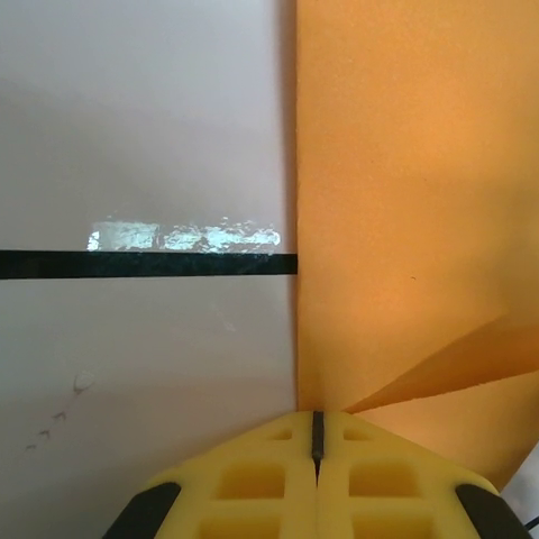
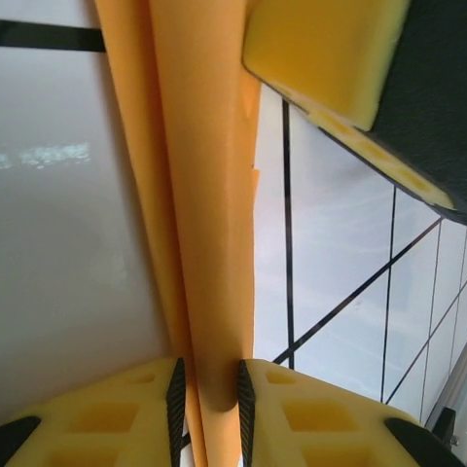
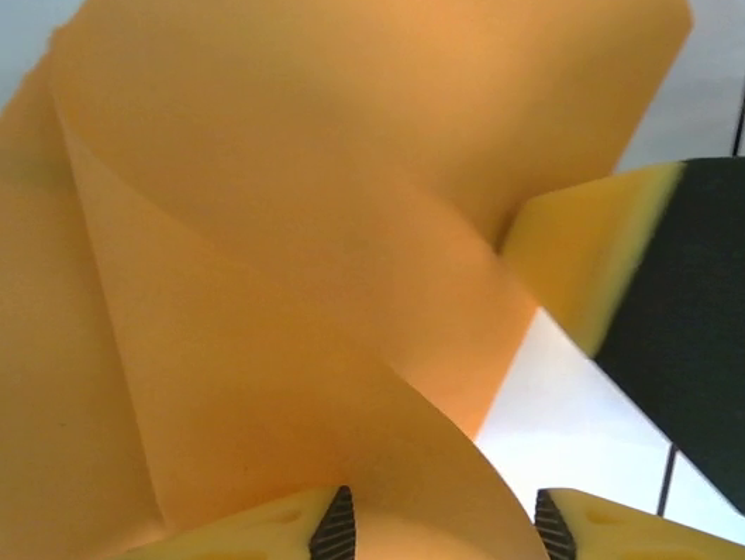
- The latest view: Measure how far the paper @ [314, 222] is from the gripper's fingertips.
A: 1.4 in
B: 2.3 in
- B
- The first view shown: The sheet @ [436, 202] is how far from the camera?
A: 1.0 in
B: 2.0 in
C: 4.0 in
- C
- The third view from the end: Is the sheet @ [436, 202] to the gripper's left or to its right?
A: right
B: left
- A
